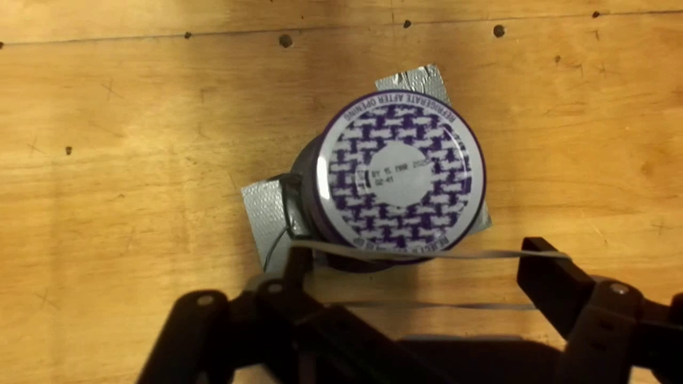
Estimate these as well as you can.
depth of the purple-and-white lid	14 centimetres
the purple-and-white lid - width	6 centimetres
